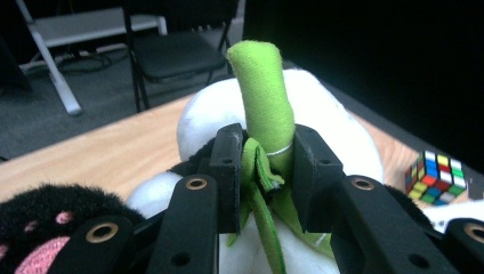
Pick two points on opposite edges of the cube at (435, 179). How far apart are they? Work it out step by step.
Physical span ≈ 7.9 cm
Opposite edges: (429, 202), (443, 155)
Span in the image = √((443 − 429)² + (202 − 155)²) = 49 px
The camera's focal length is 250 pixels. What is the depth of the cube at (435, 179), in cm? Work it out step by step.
Depth = focal length × physical span / span in the image = 250 × 7.9 / 49 = 40.3 cm
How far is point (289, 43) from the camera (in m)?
1.272
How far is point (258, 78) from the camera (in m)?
0.084
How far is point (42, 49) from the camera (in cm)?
140.8
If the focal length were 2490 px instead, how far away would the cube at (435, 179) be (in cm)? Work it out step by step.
Depth = focal length × physical span / span in the image = 2490 × 7.9 / 49 = 401.4 cm
